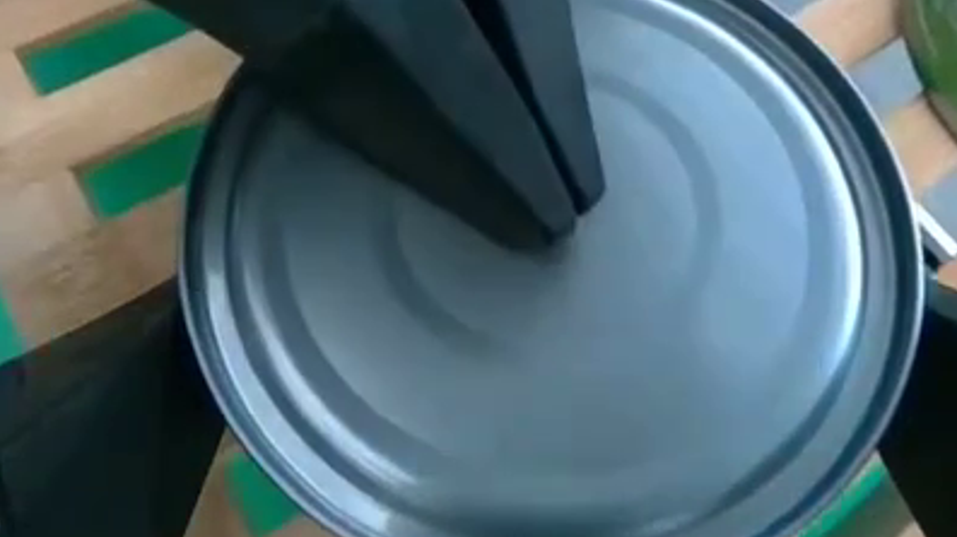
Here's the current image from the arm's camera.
Q: Quick sanity check: is the silver tin @ (582, 415) closer than 5 cm to the end effector tips?
A: Yes.
